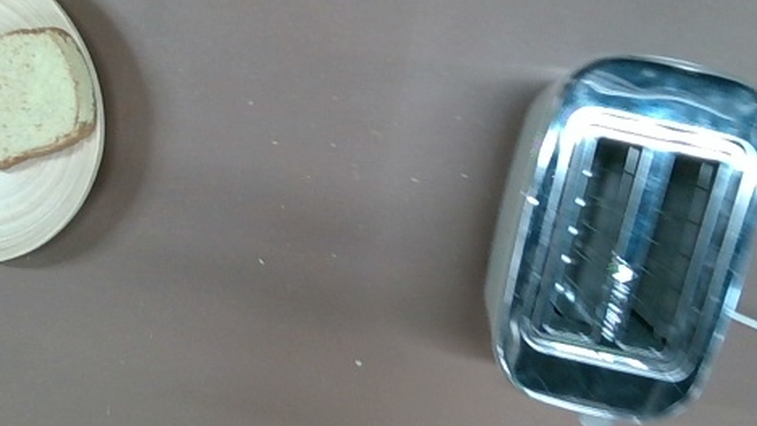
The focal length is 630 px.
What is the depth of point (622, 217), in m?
0.415
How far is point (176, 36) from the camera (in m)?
0.596
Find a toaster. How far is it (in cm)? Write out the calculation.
Location: (635, 257)
Opposite edges: (574, 410), (674, 60)
Span in pixels = sqrt((674 - 574)**2 + (410 - 60)**2) = 364 px
Real span ~ 24.4 cm
Depth = focal length * real span / span in pixels = 630 * 24.4 / 364 = 42.2 cm
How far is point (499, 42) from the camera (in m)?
0.569
